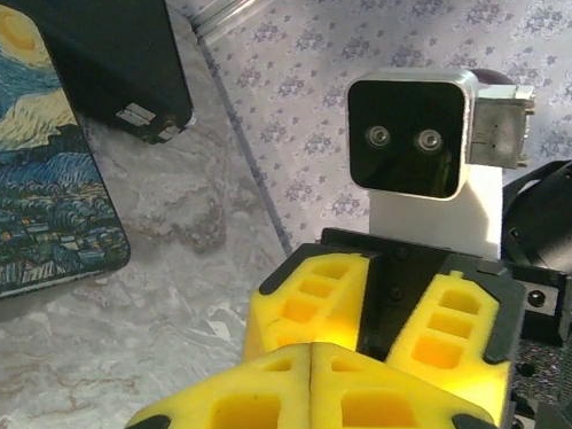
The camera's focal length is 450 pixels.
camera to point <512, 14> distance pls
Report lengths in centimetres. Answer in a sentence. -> In camera coordinates, point <512, 14> has a depth of 65.1 cm.
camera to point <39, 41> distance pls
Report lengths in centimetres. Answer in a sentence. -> In camera coordinates, point <39, 41> has a depth of 28.5 cm.
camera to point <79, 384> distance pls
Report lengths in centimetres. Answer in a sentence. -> In camera coordinates, point <79, 384> has a depth of 30.7 cm.
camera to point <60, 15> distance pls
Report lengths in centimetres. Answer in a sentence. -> In camera coordinates, point <60, 15> has a depth of 34.8 cm.
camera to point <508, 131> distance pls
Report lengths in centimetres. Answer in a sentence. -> In camera coordinates, point <508, 131> has a depth of 14.0 cm.
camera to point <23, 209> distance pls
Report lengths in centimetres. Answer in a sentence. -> In camera coordinates, point <23, 209> has a depth of 22.4 cm.
